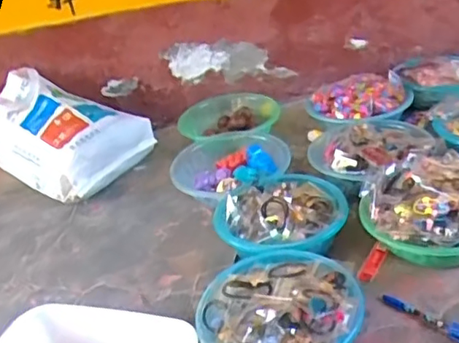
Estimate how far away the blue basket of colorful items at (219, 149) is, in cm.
122.1
